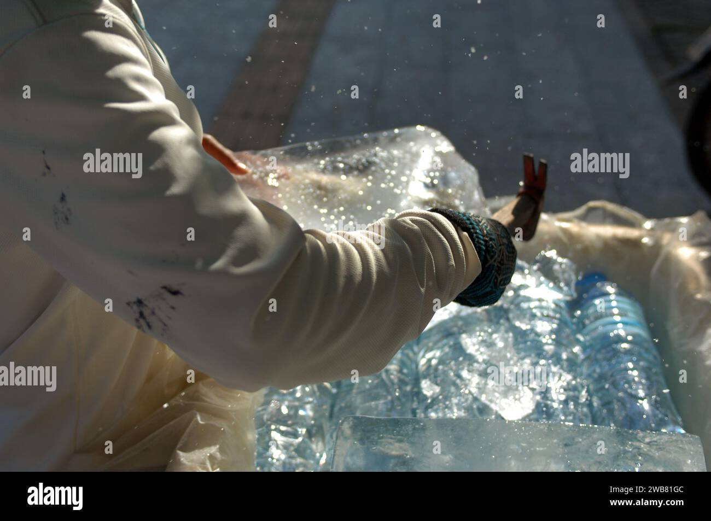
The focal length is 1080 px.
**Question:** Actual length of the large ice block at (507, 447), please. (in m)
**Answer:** 0.396 meters

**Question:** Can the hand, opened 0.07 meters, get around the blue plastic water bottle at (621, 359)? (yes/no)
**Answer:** No

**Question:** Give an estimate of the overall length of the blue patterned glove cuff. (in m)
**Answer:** 0.088 meters

